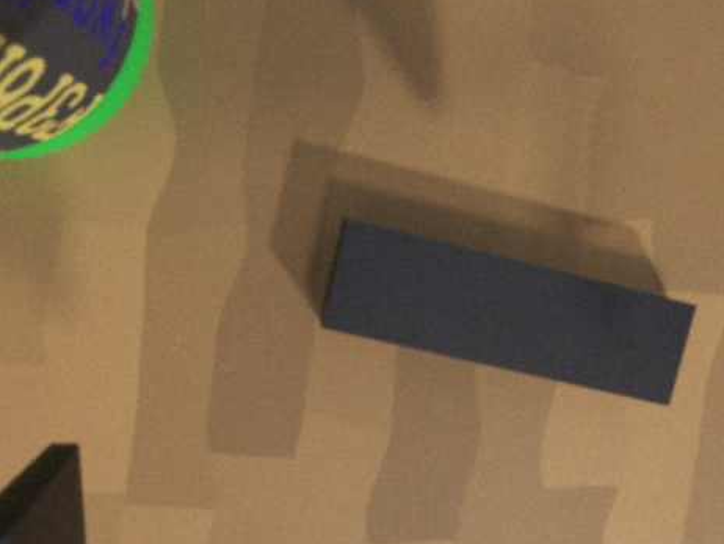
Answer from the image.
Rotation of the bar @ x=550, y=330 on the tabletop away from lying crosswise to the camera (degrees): 14°
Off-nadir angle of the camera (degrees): 8°
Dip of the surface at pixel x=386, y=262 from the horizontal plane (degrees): 0°
